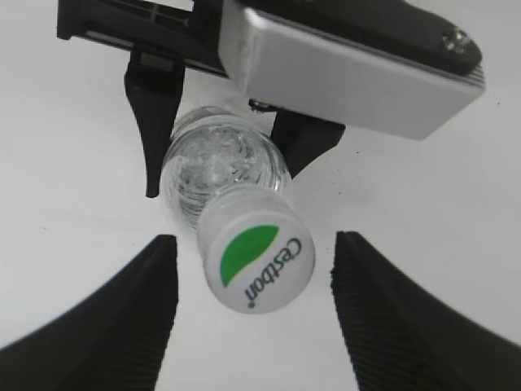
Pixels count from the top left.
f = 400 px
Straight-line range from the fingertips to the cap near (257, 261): 0.2 in.
